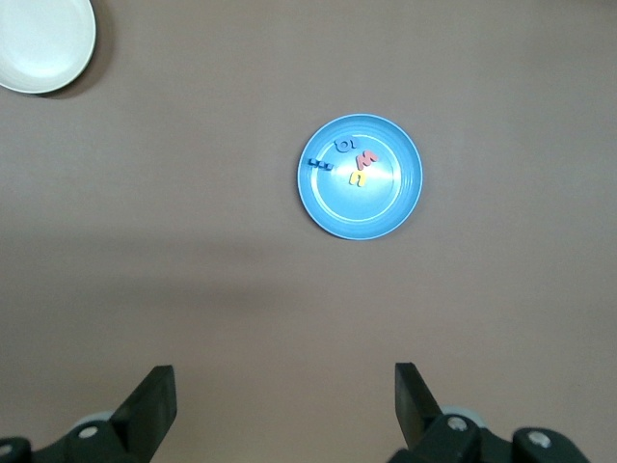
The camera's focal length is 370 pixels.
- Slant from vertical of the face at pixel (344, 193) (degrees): 89 degrees
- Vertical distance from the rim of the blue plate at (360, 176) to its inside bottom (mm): 18 mm
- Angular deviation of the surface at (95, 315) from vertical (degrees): 90 degrees
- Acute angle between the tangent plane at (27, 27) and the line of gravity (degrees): 89 degrees
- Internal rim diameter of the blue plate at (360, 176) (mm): 185 mm
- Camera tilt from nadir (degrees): 5 degrees
